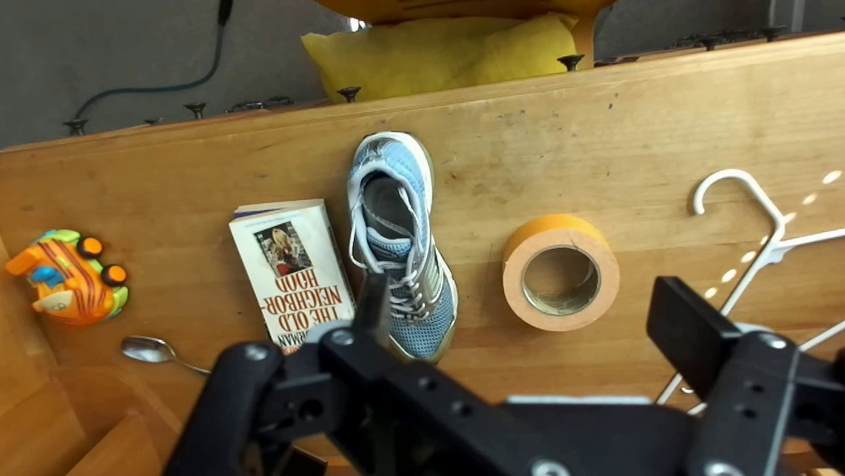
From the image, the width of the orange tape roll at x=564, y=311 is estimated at 11.6 centimetres.
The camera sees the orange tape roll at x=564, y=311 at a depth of 51.8 centimetres.
